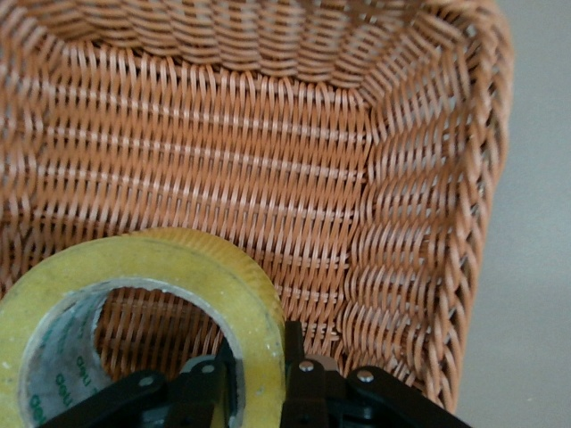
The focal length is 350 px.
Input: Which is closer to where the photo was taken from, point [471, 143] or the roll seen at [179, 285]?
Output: The roll seen at [179, 285].
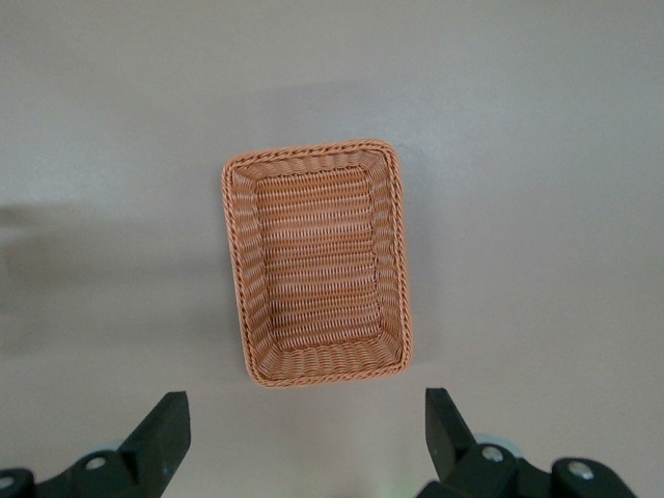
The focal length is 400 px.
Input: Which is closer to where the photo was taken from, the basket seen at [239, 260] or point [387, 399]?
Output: The basket seen at [239, 260].
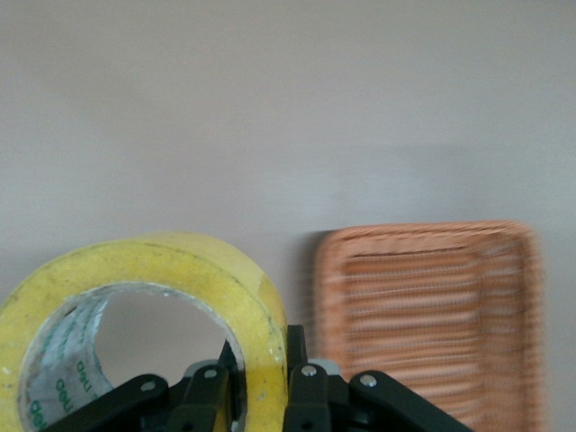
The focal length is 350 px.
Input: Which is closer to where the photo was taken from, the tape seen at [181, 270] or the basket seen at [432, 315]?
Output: The tape.
